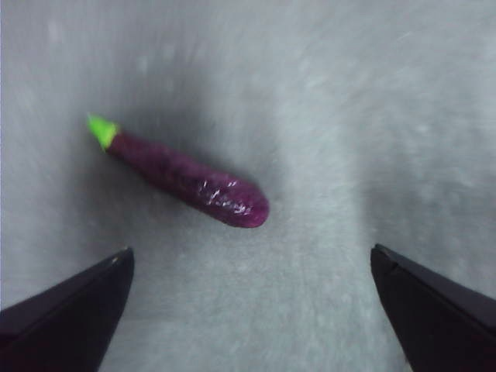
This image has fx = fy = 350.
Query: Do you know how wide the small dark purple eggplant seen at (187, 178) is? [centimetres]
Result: Roughly 3.8 cm.
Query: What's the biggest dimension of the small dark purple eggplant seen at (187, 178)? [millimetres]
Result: I'd say 166 mm.
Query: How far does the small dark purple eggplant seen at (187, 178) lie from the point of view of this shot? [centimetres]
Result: Depth: 30.4 cm.
